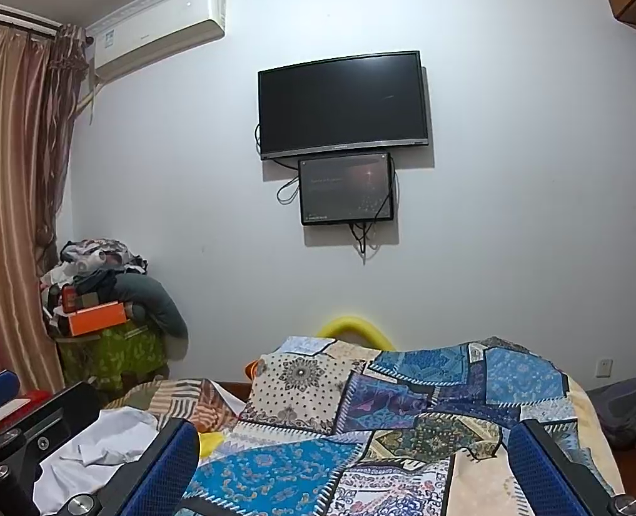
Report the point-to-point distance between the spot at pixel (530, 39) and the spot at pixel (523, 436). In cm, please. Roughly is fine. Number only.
194

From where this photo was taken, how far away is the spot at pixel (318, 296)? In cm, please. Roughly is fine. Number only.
176

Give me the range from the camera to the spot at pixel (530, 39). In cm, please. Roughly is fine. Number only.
141

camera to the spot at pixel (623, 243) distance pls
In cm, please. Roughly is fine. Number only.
137

